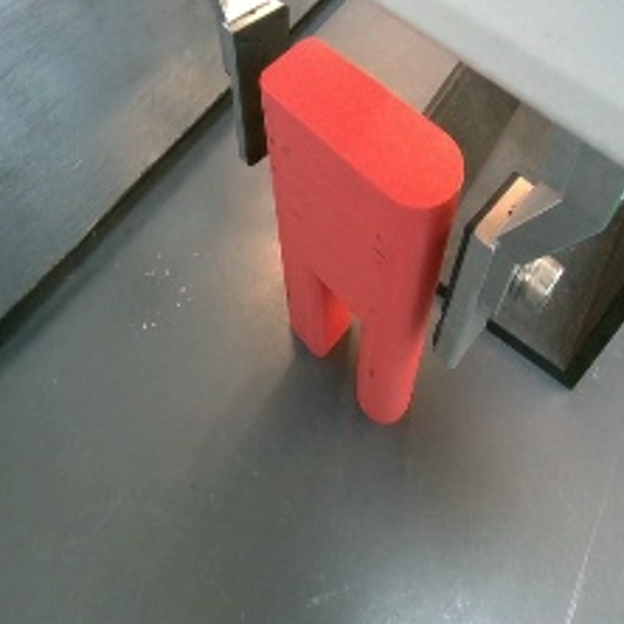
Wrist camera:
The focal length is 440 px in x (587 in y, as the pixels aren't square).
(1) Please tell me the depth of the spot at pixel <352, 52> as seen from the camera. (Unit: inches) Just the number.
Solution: 11.8
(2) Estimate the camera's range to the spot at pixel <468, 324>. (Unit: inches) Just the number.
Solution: 5.0
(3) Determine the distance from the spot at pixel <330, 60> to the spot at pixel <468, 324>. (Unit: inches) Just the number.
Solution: 2.8
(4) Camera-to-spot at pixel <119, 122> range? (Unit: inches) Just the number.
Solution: 9.4
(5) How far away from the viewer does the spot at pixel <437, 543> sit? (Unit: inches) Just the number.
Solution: 6.6
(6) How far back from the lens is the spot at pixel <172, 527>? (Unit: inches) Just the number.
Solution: 6.9
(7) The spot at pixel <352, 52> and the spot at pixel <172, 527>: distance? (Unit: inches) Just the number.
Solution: 9.7
